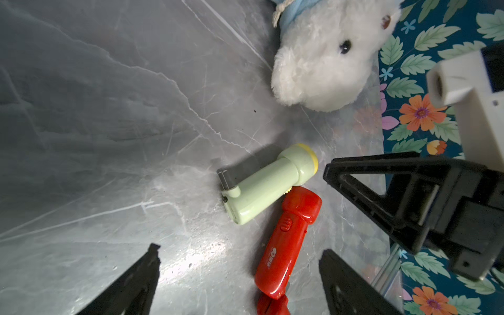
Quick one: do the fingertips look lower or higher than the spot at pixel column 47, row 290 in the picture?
Higher
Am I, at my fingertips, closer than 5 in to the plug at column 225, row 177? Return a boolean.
True
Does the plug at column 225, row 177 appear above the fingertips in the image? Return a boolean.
True
